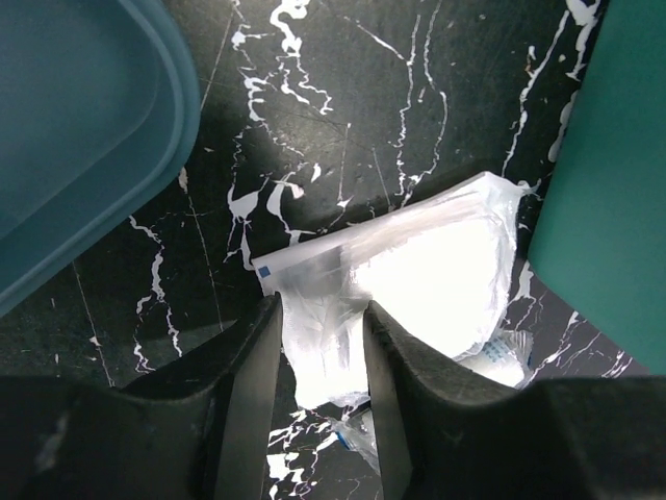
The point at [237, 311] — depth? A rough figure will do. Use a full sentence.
Judging by eye, the point at [237, 311] is 146 mm from the camera.
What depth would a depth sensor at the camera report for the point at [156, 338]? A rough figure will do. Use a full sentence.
The distance between the camera and the point at [156, 338] comes out to 139 mm.
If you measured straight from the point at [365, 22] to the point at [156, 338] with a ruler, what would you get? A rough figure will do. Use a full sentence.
The 3D distance between the point at [365, 22] and the point at [156, 338] comes to 118 mm.
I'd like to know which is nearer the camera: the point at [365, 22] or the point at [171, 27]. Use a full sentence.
Comparing how far the point at [365, 22] and the point at [171, 27] are from the camera, the nearer is the point at [171, 27].
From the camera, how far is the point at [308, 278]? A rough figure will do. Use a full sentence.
Along the camera's viewing axis, the point at [308, 278] is 142 mm out.
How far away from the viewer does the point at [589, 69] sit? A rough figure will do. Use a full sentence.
Looking through the camera, the point at [589, 69] is about 141 mm away.
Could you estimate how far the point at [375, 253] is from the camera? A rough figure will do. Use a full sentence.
Seen from the camera, the point at [375, 253] lies at a depth of 138 mm.
